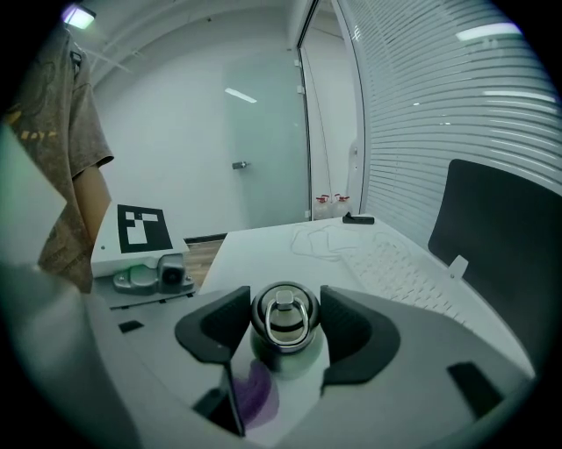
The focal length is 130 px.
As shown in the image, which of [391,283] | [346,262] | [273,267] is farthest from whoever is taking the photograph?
[273,267]

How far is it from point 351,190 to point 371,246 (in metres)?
1.777

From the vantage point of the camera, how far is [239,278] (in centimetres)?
28.4

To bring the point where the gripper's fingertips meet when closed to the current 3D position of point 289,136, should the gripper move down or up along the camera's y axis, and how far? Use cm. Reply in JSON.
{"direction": "up", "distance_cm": 101.1}

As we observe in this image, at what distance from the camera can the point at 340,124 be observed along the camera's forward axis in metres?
1.455

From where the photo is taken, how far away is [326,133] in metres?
1.497

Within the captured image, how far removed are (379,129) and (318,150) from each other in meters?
1.314

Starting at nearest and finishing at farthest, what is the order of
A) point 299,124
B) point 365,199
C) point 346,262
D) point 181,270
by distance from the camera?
1. point 181,270
2. point 346,262
3. point 365,199
4. point 299,124

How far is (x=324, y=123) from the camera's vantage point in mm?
1439

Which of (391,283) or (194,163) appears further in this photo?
(194,163)

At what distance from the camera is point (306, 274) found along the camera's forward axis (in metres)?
0.282

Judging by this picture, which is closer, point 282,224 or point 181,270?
point 181,270

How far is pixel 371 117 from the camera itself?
40.3cm

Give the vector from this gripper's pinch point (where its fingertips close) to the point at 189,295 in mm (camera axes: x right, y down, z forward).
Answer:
(-91, 21, 4)

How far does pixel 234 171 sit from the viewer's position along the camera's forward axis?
1.469 meters

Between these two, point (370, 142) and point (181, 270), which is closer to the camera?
point (181, 270)

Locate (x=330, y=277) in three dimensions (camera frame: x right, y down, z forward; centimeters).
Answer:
(9.9, 11.5, 26.2)

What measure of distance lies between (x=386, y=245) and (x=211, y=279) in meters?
0.428

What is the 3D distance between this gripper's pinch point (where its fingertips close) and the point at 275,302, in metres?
0.014

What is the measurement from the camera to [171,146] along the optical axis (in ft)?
4.058

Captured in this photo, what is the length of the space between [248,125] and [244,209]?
997 millimetres

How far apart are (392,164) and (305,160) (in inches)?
45.92

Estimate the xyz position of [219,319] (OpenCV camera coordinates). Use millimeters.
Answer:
(-40, 60, 67)

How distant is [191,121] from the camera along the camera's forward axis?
1157 mm

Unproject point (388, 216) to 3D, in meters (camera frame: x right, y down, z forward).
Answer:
(0.408, -0.029, 0.441)

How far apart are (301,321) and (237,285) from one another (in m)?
0.221

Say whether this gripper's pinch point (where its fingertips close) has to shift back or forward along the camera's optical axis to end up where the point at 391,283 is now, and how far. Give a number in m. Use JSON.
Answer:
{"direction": "forward", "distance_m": 0.081}
